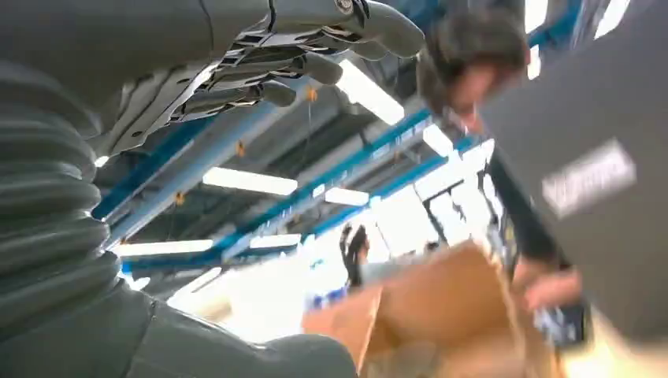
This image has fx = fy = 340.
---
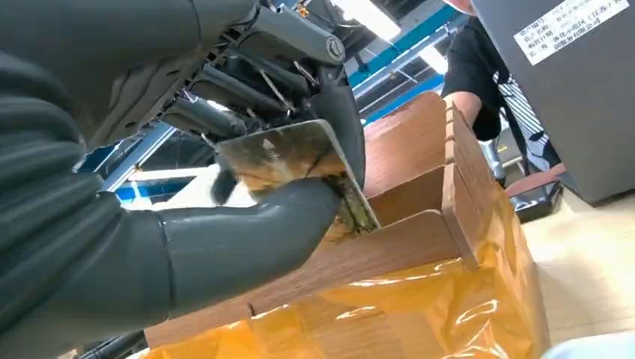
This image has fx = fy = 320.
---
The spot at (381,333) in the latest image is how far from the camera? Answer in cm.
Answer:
Approximately 10.7 centimeters
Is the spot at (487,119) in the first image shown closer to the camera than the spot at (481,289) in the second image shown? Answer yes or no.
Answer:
No
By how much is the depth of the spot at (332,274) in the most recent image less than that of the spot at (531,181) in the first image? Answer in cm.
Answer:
18.0 centimeters
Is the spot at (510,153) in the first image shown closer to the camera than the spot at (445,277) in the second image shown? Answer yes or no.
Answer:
No
